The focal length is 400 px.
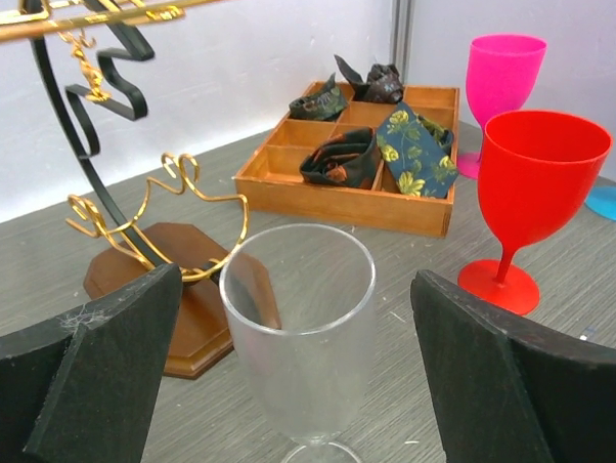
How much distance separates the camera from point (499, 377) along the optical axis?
0.086 m

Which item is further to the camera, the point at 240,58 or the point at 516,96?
the point at 240,58

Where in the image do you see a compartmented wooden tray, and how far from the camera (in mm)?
[352,203], 467 mm

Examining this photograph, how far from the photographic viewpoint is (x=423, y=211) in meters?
0.444

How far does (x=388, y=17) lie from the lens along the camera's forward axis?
0.771 meters

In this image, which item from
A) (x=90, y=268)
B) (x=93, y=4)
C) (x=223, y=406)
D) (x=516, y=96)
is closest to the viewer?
(x=93, y=4)

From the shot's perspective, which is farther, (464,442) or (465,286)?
(465,286)

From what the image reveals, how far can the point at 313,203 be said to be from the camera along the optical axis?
0.485 m

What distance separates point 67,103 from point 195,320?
0.379 meters

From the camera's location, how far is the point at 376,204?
457 mm

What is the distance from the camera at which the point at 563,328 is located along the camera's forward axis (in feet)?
1.164

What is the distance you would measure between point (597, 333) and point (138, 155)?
628 mm

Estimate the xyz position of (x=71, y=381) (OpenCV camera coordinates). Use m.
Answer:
(-0.047, 0.030, 0.078)

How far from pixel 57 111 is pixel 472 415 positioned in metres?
0.449

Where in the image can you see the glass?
(300, 331)

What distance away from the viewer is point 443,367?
0.118 metres

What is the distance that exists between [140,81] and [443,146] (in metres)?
0.438

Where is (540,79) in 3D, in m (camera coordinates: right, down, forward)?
(0.357, -0.233, 0.612)

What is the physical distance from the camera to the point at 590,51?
54.5 cm
